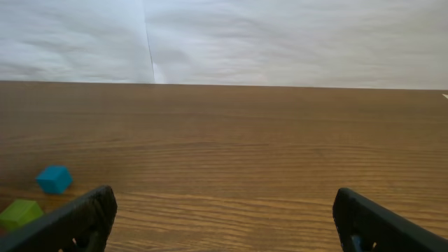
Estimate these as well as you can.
Suppose the small blue cube located at (53, 178) moved straight down the image without any sideways drift. Would it end up in the right half of the frame?
No

Measuring sideways from the green cube located at (22, 212), which edge of the frame, right or left, could a ruler reach only in the longest distance?
Right

With the gripper at the image centre, which of its sides is more likely to bump the green cube located at (22, 212), left or right?
Left

